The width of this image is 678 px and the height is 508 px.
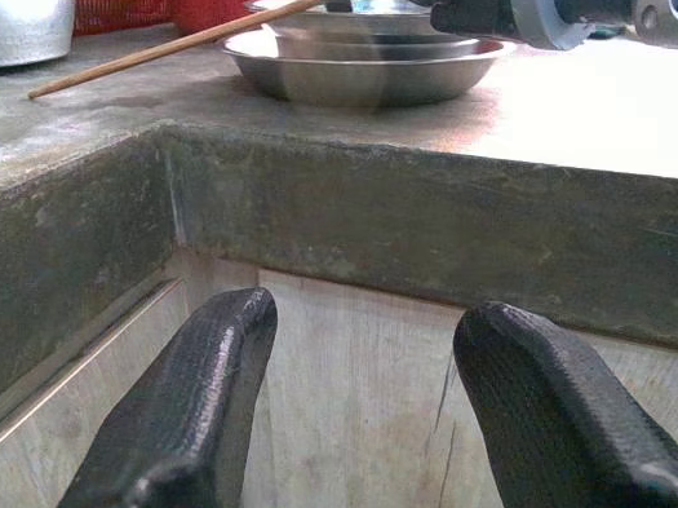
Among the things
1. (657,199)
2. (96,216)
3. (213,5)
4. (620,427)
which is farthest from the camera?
(213,5)

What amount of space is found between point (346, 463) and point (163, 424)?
35.5cm

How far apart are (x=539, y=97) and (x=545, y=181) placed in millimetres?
134

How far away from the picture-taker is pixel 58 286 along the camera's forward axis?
0.721ft

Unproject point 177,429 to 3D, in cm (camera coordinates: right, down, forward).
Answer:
(-1.9, 2.0, 6.0)

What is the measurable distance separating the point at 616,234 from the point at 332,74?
0.158m

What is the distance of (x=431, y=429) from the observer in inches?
13.47

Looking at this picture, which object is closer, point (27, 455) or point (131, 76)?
point (27, 455)

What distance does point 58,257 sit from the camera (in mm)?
217

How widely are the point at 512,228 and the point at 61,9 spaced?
396 millimetres

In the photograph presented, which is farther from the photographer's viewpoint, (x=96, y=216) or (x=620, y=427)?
(x=96, y=216)

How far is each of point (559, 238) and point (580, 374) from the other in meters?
0.171

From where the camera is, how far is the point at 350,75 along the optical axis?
274 millimetres

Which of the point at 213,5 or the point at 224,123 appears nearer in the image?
the point at 224,123

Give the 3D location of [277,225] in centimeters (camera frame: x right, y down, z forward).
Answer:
(-3.2, -1.5, 27.5)

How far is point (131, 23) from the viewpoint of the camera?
0.674 metres

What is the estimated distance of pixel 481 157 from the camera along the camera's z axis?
0.224m

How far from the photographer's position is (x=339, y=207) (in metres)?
0.257

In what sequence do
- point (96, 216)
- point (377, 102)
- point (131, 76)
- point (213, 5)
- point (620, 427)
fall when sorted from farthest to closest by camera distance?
point (213, 5) → point (131, 76) → point (377, 102) → point (96, 216) → point (620, 427)

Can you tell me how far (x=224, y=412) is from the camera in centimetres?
6.4

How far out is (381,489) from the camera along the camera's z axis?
39.0 centimetres

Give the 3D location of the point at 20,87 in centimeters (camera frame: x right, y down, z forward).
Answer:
(-21.7, -11.3, 35.2)

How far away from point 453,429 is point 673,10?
26.0 cm
